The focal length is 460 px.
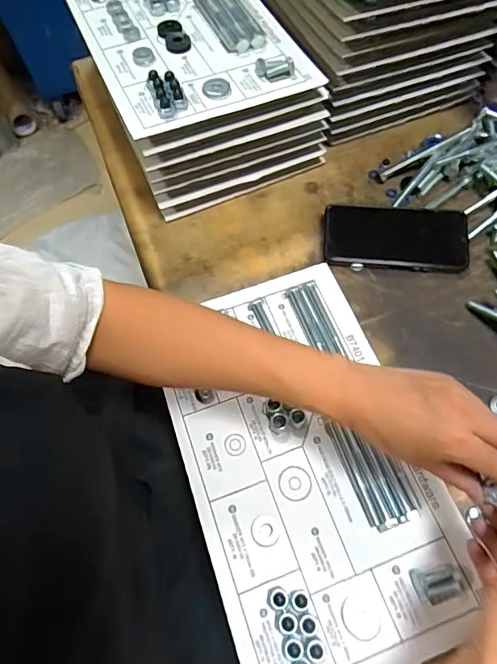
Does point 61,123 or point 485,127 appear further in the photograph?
point 61,123

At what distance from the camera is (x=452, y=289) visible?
1.737 feet

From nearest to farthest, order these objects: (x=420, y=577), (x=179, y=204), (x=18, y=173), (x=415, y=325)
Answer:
(x=420, y=577), (x=415, y=325), (x=179, y=204), (x=18, y=173)

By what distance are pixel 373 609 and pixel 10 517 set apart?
0.308 meters

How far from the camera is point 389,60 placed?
555 mm

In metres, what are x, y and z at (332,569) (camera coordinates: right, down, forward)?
(0.074, 0.208, 0.409)

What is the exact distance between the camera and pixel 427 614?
0.392m

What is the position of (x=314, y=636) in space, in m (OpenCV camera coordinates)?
(0.054, 0.249, 0.380)

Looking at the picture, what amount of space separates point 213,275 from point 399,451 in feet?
1.009

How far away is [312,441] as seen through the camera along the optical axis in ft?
1.500

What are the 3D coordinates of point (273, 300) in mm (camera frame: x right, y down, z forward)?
(29, -36, 528)

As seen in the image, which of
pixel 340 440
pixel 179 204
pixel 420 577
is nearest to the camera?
pixel 420 577

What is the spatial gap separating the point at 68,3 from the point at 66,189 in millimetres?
1037

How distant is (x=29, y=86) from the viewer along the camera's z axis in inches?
68.86

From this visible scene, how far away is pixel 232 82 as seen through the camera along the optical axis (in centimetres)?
51.6

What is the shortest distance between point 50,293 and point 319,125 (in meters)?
0.398

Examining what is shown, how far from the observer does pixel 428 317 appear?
1.697 ft

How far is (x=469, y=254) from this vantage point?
0.546m

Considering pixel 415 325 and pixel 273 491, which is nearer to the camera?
pixel 273 491

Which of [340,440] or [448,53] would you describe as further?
[448,53]

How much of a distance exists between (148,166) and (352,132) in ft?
0.965

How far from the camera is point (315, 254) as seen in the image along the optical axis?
22.00 inches

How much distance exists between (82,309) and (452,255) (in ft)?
1.373
